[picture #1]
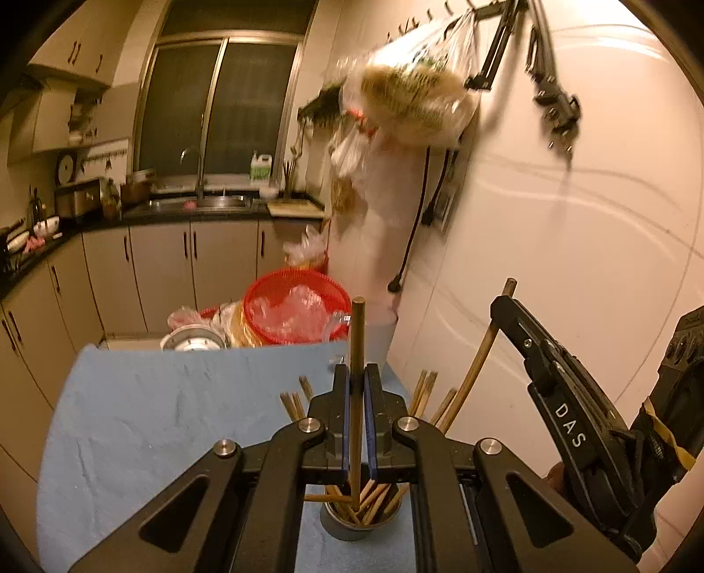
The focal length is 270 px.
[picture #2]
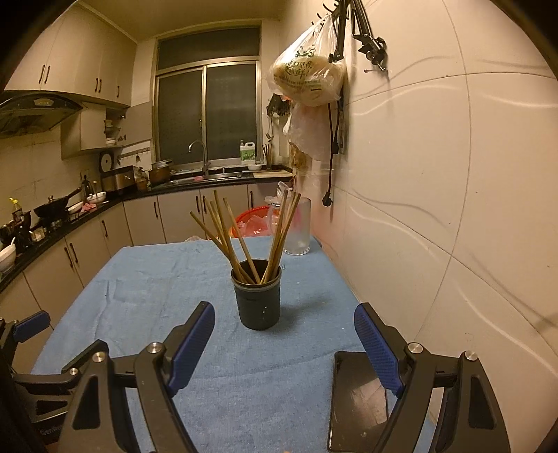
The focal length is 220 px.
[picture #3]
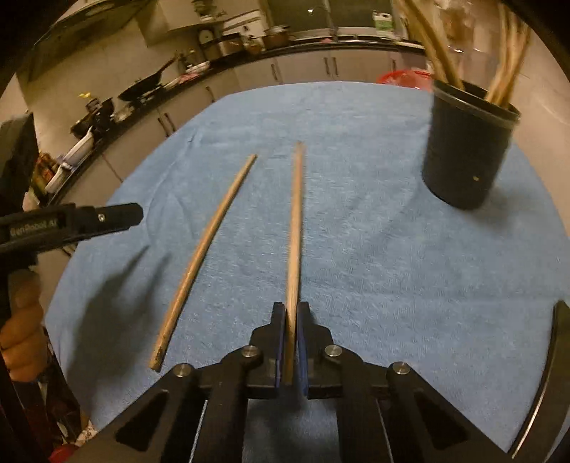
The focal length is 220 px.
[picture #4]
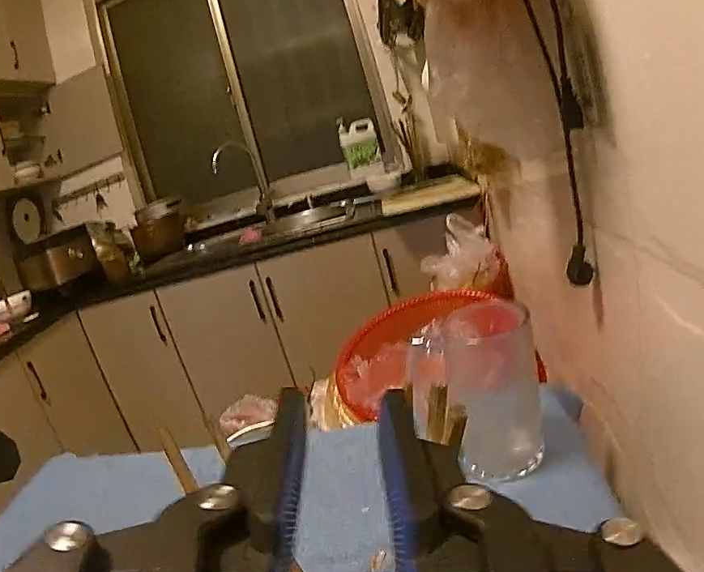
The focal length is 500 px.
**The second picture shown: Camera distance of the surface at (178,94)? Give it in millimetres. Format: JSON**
{"result_mm": 1615}

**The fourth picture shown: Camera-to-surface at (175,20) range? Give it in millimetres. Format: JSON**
{"result_mm": 1875}

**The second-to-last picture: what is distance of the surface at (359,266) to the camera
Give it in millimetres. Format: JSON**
{"result_mm": 132}

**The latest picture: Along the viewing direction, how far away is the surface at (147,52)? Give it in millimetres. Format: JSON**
{"result_mm": 1924}

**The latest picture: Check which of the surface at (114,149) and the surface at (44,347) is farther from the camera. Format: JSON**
{"result": "surface at (114,149)"}

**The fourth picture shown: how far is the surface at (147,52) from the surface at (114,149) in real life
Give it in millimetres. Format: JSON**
{"result_mm": 464}

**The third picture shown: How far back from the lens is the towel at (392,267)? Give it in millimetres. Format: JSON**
{"result_mm": 126}

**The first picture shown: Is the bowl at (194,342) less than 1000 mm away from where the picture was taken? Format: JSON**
{"result": true}

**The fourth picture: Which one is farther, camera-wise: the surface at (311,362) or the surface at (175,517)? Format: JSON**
{"result": "surface at (311,362)"}

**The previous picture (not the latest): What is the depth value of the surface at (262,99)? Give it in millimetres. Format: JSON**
{"result_mm": 378}

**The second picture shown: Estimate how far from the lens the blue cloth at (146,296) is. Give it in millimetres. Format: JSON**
{"result_mm": 416}

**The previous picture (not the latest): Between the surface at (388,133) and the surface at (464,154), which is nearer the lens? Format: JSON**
{"result": "surface at (464,154)"}

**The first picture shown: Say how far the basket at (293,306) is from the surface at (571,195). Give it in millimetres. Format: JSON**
{"result_mm": 703}

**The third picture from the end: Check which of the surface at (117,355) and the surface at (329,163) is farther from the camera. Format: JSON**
{"result": "surface at (329,163)"}

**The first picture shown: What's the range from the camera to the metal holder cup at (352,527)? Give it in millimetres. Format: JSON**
{"result_mm": 198}

